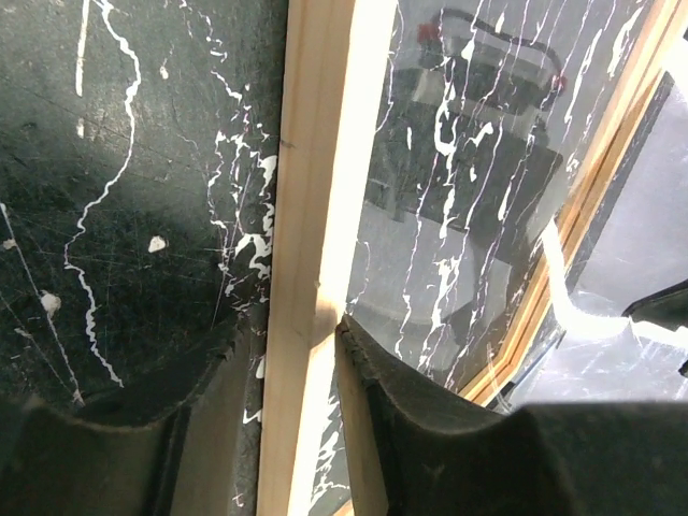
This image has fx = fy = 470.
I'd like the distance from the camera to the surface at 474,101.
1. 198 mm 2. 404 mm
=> 1. 198 mm
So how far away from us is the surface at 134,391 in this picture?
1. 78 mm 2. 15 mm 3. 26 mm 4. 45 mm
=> 1. 78 mm
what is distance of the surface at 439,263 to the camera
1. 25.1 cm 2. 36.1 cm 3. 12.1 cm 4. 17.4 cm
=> 1. 25.1 cm
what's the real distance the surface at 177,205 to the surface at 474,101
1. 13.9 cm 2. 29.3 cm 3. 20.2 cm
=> 1. 13.9 cm
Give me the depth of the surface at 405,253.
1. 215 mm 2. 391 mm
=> 1. 215 mm
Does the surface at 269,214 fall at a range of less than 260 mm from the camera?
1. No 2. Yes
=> 2. Yes
